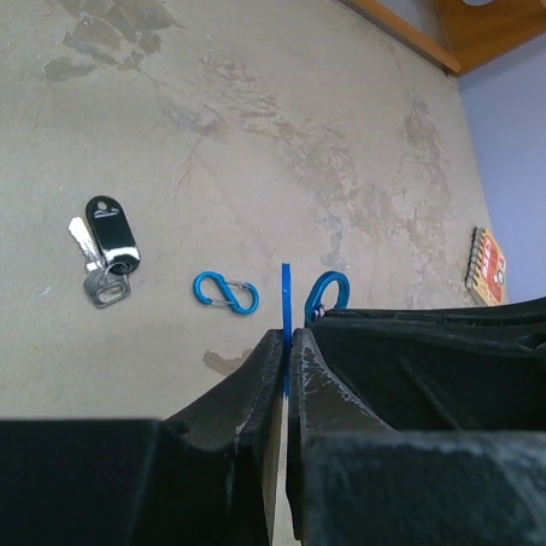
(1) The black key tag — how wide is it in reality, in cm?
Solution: approximately 2.0 centimeters
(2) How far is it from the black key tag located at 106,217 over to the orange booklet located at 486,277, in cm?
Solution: approximately 47.6 centimeters
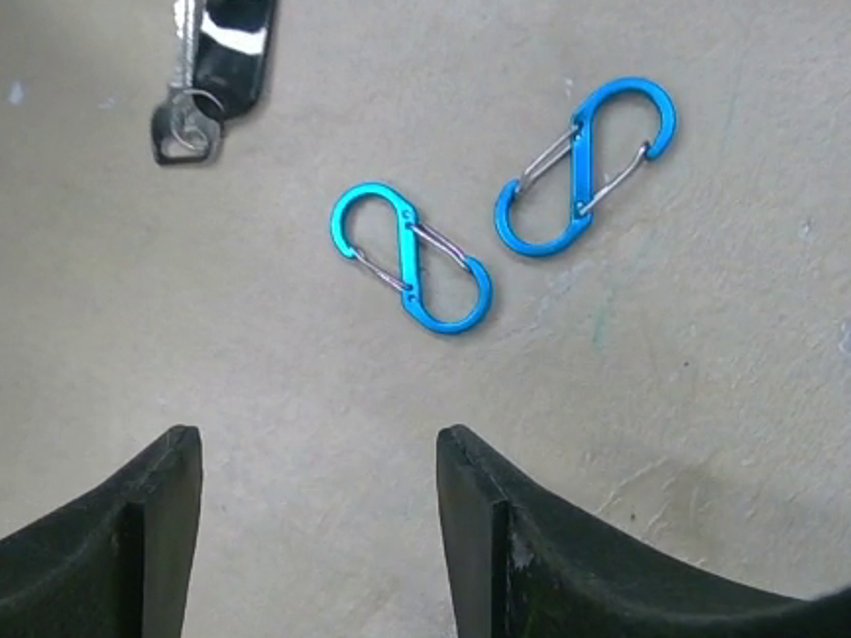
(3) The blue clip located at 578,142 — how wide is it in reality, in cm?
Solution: approximately 1.9 centimeters
